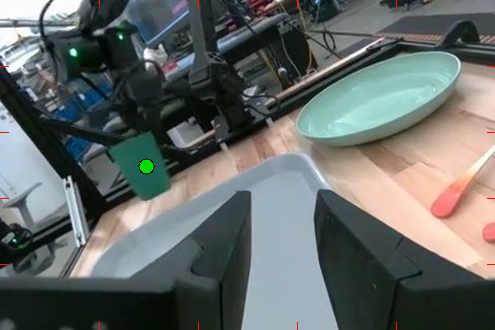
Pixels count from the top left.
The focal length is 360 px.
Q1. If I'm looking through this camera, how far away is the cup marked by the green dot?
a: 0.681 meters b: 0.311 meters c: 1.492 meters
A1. a

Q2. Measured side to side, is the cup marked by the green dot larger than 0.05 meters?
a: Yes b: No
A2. a

